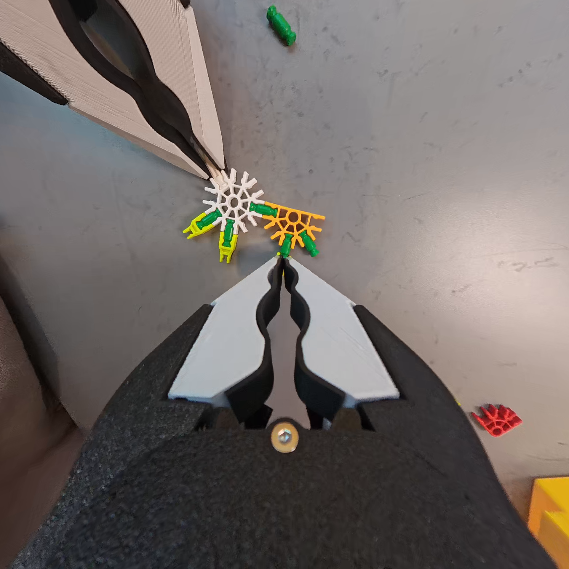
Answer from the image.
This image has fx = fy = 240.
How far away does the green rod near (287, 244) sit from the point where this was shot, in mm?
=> Roughly 152mm
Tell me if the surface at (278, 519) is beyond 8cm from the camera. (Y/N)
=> N
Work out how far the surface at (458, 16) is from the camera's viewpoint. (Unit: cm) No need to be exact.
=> Roughly 13cm
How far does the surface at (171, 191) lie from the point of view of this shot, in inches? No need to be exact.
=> Roughly 6in
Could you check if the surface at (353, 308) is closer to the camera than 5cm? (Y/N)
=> N
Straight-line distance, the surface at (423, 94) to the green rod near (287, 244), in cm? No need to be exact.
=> Roughly 11cm
